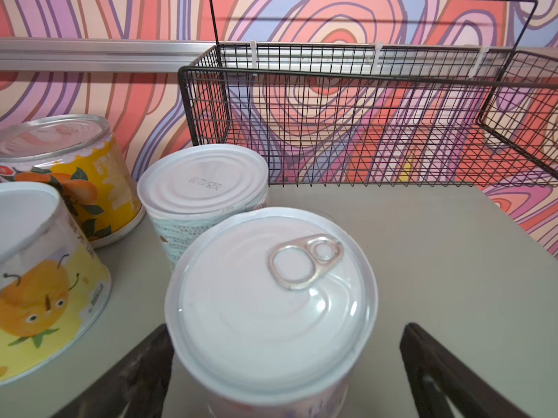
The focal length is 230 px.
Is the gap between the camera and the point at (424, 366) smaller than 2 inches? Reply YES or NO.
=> NO
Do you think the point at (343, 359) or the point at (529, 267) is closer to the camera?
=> The point at (343, 359)
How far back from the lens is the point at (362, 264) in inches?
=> About 3.6 inches
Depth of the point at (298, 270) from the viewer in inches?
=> About 3.6 inches
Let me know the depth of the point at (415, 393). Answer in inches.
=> About 3.4 inches
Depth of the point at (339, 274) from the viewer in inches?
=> About 3.5 inches
